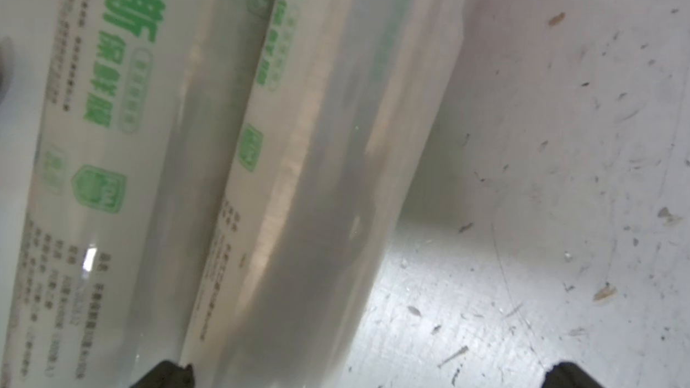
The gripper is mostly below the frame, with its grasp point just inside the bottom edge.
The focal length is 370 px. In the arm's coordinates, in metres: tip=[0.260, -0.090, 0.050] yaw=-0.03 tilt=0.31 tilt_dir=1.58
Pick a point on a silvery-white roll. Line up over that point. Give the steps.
Silvery-white roll: pixel (316, 129)
Where the gripper would land: (369, 296)
Gap right in the image ~ -0.012 m
Gap up in the image ~ 0.061 m
Image right, in the arm's axes = (cos(yaw), sin(yaw)) = (cos(-0.03), sin(-0.03)) = (1.000, -0.030)
Image up, in the arm's axes = (-sin(yaw), cos(yaw)) = (0.030, 1.000)
Move = gap right * image right + gap up * image up = -0.012 * (1.000, -0.030) + 0.061 * (0.030, 1.000) = (-0.010, 0.061) m
Target = tip + move = (0.260, -0.090) + (-0.010, 0.061) = (0.250, -0.029) m
Distance to move = sqrt((-0.010)**2 + 0.061**2) = 0.062 m
Already lined up (within 0.02 m)? 0.062 >= 0.02, so no
